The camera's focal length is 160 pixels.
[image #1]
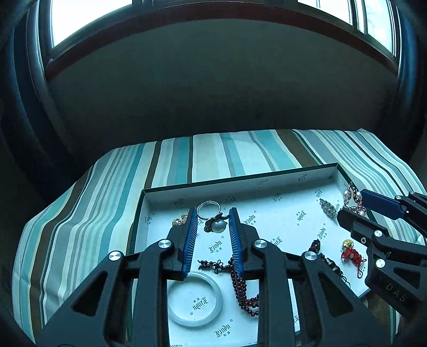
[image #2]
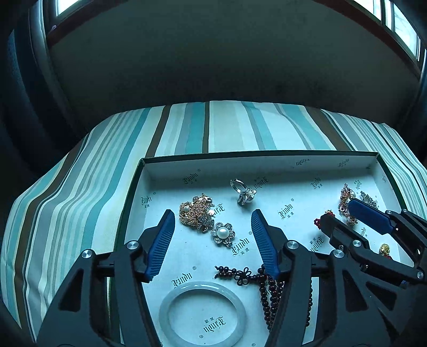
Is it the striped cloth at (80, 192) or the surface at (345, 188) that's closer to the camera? The surface at (345, 188)
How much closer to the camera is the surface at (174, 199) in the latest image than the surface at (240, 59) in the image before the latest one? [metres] 0.294m
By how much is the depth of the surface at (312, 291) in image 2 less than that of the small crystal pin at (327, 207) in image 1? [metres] 0.104m
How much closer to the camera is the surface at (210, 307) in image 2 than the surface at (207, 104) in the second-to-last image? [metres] 0.472m
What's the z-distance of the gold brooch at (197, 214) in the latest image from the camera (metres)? About 0.148m
